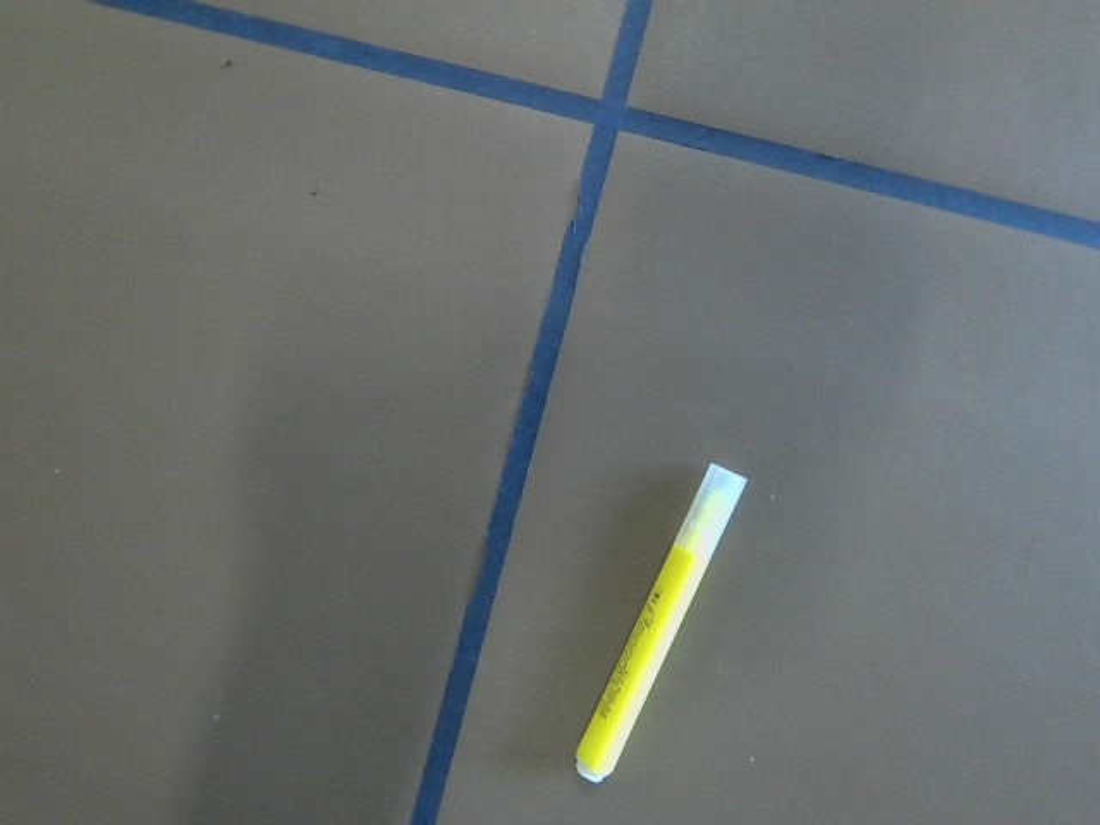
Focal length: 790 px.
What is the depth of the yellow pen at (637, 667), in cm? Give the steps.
Actual span: about 13.3 cm
Edges: (587, 777), (728, 471)
Apparent span = sqrt((728 - 587)^2 + (777 - 471)^2) = 337 px
Distance = focal length * actual span / apparent span = 790 * 13.3 / 337 = 31.2 cm
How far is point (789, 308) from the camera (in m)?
0.321
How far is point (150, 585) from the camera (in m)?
0.327
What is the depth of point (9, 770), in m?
0.328
